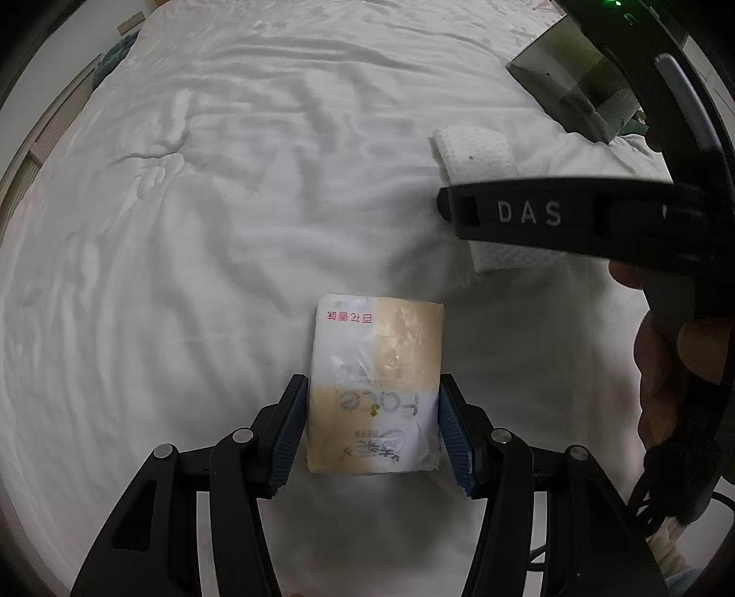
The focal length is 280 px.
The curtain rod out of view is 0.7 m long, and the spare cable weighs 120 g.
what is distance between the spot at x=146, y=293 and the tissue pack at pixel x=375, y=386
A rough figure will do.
140 mm
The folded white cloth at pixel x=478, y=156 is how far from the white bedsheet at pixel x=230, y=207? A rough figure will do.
160 mm
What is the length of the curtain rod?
The curtain rod is 0.7 m long.
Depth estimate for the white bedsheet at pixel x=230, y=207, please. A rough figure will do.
143 mm
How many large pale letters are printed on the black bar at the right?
There are three letters on the black bar.
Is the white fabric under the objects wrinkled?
Yes, it is wrinkled.
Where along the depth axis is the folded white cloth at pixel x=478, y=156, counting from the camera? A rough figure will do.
159 mm
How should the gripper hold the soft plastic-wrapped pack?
Squeeze it gently by its sides.
